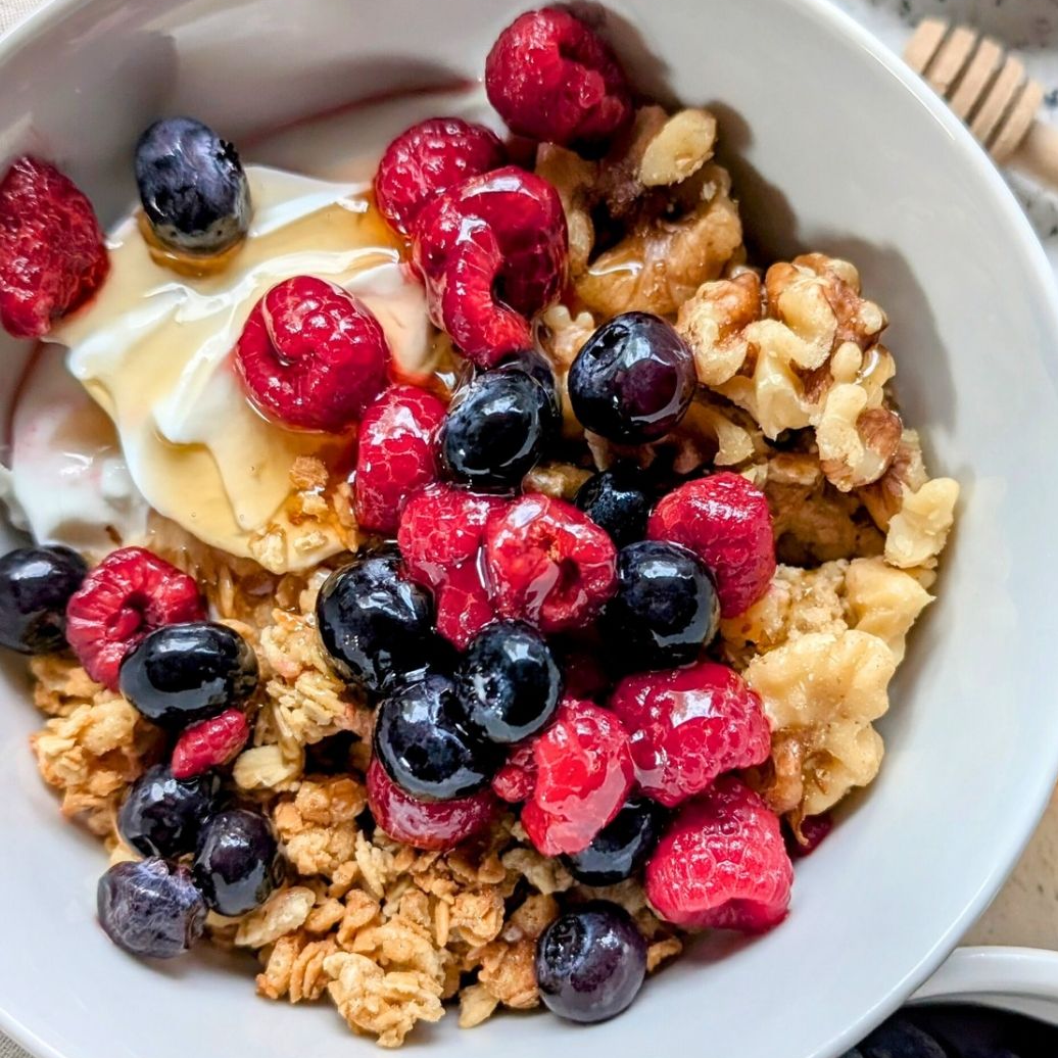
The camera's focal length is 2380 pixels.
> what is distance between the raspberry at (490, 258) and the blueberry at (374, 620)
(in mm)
39 millimetres
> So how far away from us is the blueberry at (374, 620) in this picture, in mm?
243 millimetres
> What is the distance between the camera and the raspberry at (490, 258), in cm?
24.7 centimetres
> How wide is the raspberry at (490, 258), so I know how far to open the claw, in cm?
1.6 centimetres
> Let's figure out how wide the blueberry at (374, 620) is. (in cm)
1.4 centimetres
